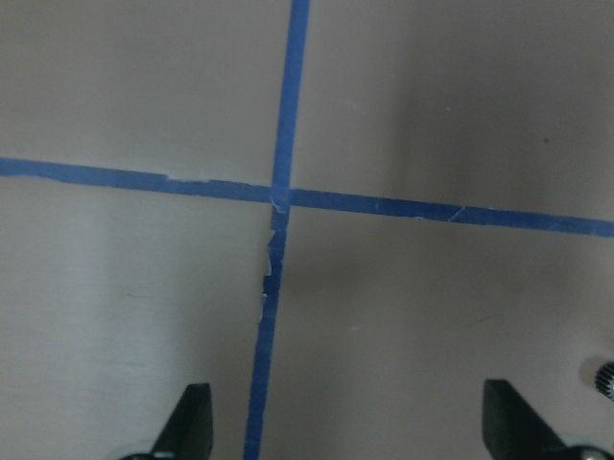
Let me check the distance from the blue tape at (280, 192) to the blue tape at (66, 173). approx 11.1 cm
